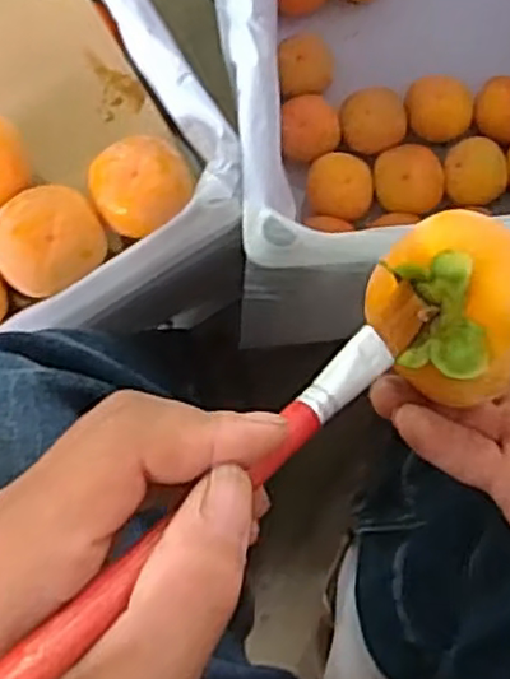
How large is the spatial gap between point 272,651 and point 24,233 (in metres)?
0.40

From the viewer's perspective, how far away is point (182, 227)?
0.50 meters

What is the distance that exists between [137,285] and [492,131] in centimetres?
35.1

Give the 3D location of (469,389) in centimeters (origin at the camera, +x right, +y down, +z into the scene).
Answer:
(6.9, 1.5, 27.0)

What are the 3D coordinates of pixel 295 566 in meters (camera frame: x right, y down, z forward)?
(0.034, 0.173, 0.714)

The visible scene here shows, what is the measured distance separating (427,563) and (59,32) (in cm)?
41.1

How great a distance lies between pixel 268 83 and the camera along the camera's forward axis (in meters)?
0.51

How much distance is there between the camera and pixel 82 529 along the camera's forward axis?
206mm

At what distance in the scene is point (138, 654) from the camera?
0.665 feet

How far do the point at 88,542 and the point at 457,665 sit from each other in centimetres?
29.2

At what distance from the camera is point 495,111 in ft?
2.20

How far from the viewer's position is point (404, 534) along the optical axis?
0.56 meters

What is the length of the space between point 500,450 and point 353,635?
1.070 ft

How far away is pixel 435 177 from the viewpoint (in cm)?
66.2

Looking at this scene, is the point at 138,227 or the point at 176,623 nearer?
the point at 176,623

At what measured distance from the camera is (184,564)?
20.5 cm

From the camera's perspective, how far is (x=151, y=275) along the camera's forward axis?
504mm

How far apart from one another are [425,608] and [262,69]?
0.34m

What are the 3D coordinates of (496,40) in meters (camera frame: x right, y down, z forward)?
(0.227, -0.280, 0.729)
